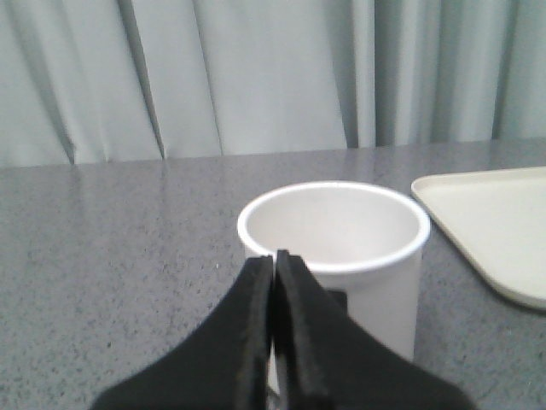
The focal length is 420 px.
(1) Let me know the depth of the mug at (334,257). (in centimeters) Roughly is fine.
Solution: around 26 centimeters
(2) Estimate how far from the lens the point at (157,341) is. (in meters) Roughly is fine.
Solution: around 0.26 meters
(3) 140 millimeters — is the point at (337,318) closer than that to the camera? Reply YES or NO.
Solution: YES
